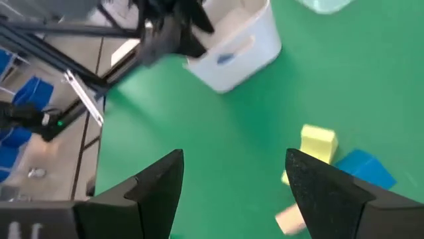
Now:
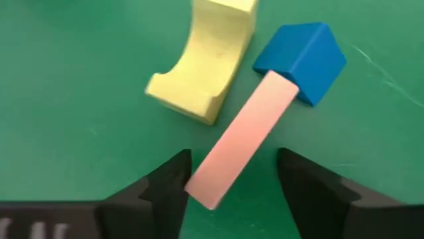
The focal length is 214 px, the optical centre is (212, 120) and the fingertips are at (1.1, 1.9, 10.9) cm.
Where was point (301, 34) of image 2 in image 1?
[361, 158]
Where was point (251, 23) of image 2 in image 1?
[332, 147]
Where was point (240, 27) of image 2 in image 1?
[326, 147]
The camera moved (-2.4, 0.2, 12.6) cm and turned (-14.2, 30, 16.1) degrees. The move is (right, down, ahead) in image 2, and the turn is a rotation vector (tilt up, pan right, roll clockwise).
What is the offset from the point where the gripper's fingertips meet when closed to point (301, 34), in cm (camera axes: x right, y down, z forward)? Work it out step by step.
Match in image 1: (361, 158)
Lens distortion: small
Without the rotation = (361, 158) rotated by (14.2, -30, -16.1) degrees = (228, 81)
Disparity in x = 228 - 301 = -73 px
Pixels from centre = 228 - 212 = 16 px
Depth = (focal length · move right - pixels from centre · move ahead) / disparity = (214 · (-2.4) - 16 · 12.6) / (-73) = (-513.6 - 201.6) / (-73) = -715.2 / (-73) = 9.8 cm
Right of the camera = (x - centre x) · depth / focal length = (301 - 212) · 9.8 / 214 = 4.1 cm
Down from the camera = (y - centre y) · depth / focal length = (34 - 120) · 9.8 / 214 = -3.9 cm
From the fingertips = (right, down, depth) - fingertips = (4.1, -3.9, 9.8) - (1.1, 1.9, 10.9) = (3.0, -5.8, -1.1) cm
Between the fingers? no
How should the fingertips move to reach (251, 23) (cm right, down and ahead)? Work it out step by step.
Match in image 1: (332, 147)
Lens distortion: small
Without the rotation = (332, 147) rotated by (14.2, -30, -16.1) degrees = (206, 78)
Disparity in y = 78 - 23 = 55 px
Pixels from centre = 78 - 120 = -42 px
Depth = (focal length · move down - pixels from centre · move ahead) / disparity = (214 · 0.2 - (-42) · 12.6) / 55 = (42.8 - (-529.2)) / 55 = 572 / 55 = 10.4 cm
Right of the camera = (x - centre x) · depth / focal length = (251 - 212) · 10.4 / 214 = 1.9 cm
Down from the camera = (y - centre y) · depth / focal length = (23 - 120) · 10.4 / 214 = -4.7 cm
From the fingertips = (right, down, depth) - fingertips = (1.9, -4.7, 10.4) - (1.1, 1.9, 10.9) = (0.8, -6.6, -0.5) cm
Between the fingers? no
